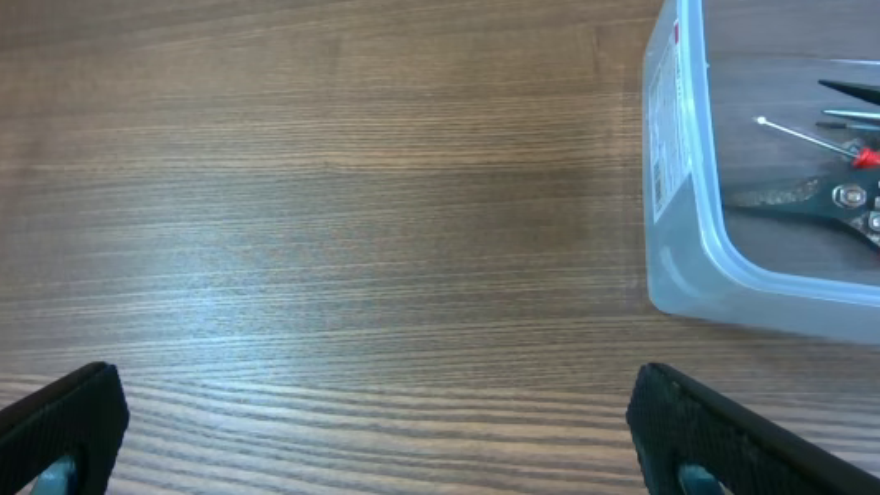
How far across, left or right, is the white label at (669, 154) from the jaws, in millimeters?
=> Right 130 millimeters.
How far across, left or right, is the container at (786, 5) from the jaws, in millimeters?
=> Right 248 millimeters.
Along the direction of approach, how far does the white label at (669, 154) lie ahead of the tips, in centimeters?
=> 15.6 centimeters.
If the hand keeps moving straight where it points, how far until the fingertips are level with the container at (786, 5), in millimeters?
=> 275 millimeters.
